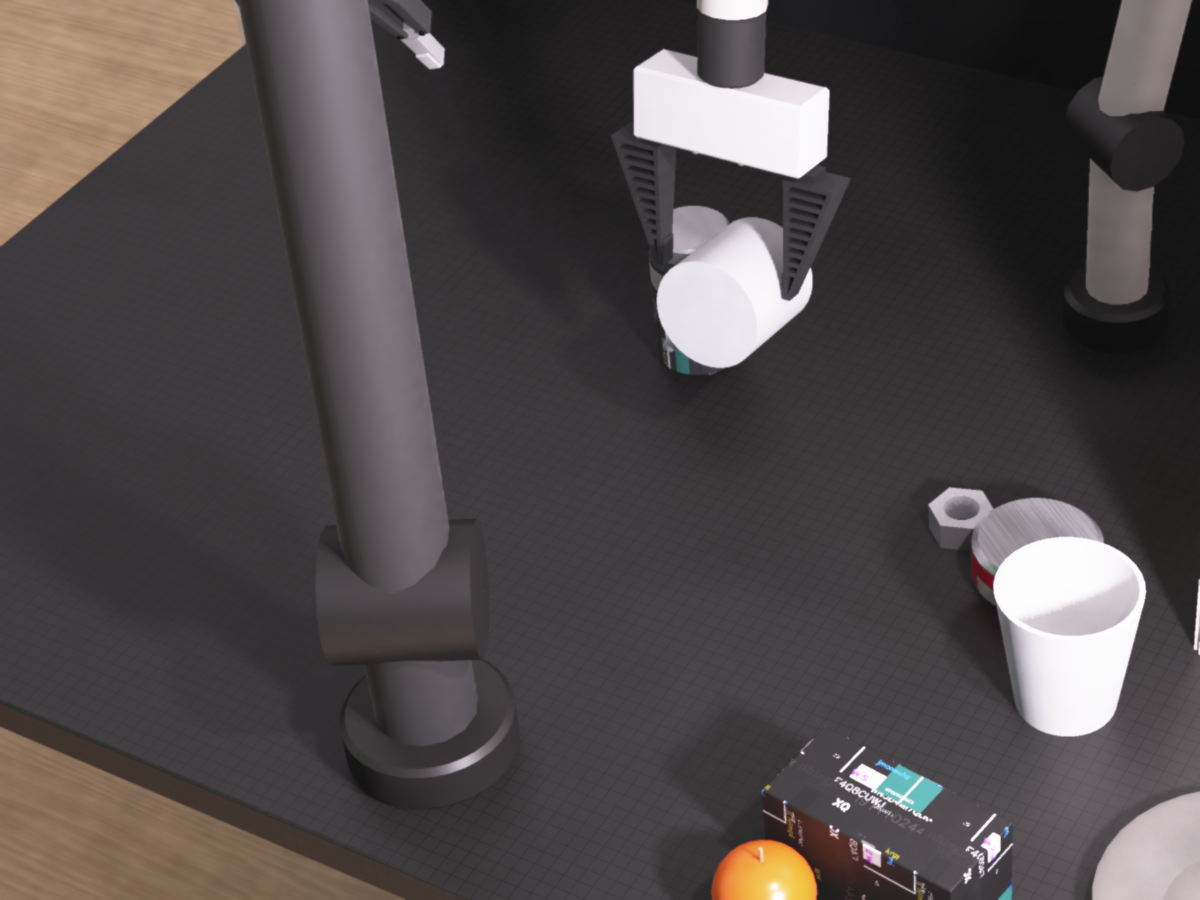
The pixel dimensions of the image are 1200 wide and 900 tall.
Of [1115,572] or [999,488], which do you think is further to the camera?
[999,488]

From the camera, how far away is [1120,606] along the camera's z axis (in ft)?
5.30

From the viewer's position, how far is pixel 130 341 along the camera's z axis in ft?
6.63

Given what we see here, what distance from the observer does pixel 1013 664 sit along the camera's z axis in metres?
1.60

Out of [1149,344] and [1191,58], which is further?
[1191,58]

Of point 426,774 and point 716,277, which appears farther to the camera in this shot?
point 716,277

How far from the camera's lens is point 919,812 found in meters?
1.49

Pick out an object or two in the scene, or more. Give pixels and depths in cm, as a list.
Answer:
- cup [1068, 605]: 164.3 cm
- mug [728, 295]: 171.8 cm

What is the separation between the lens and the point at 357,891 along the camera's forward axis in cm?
264.5

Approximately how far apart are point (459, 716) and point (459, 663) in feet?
0.13

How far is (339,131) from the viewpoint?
135.9 cm

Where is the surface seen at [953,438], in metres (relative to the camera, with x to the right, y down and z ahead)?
(0.248, -0.008, 1.847)

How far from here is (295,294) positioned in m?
1.44

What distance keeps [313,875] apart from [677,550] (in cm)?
101.2

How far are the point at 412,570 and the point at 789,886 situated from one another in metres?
0.28

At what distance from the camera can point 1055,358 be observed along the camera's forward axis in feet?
6.25

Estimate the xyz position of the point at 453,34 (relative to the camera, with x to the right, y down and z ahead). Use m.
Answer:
(-0.129, -0.366, 2.324)

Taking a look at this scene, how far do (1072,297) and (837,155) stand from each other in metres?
0.30
